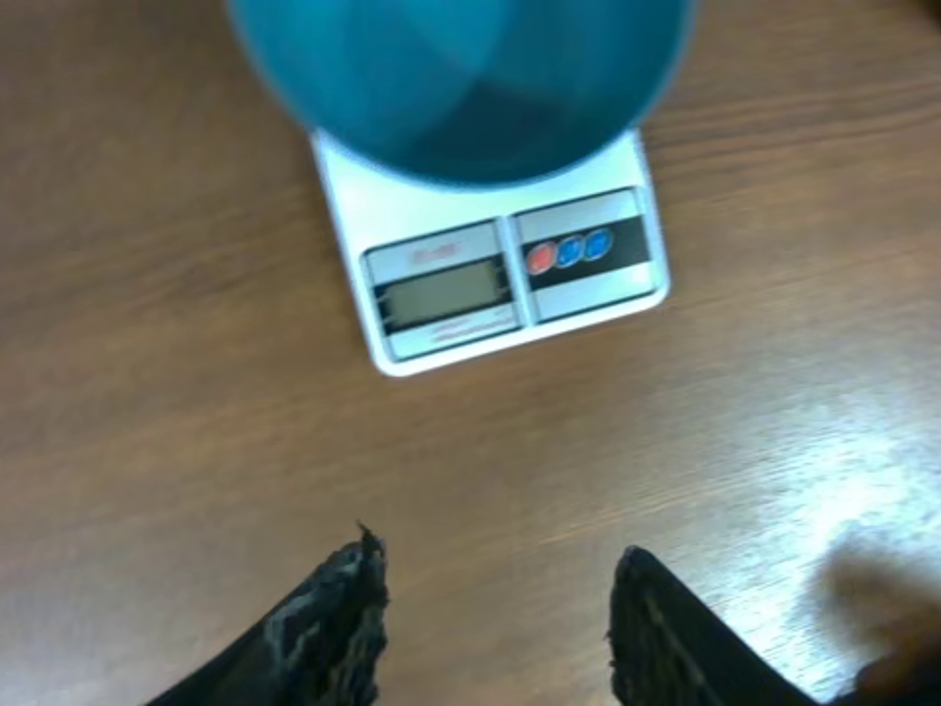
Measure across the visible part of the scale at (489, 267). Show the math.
Actual span ≈ 15.7 cm
Edge pixels: (343, 259), (650, 175)
Span in pixels = √((650 − 343)² + (259 − 175)²) = 318 px
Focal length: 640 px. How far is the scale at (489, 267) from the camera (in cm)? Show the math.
Depth = focal length × actual span / span in pixels = 640 × 15.7 / 318 = 31.6 cm
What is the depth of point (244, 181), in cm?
31.0
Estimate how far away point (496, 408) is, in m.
0.331
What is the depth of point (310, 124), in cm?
21.7
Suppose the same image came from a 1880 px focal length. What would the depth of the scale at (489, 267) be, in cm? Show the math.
Depth = focal length × actual span / span in pixels = 1880 × 15.7 / 318 = 92.8 cm
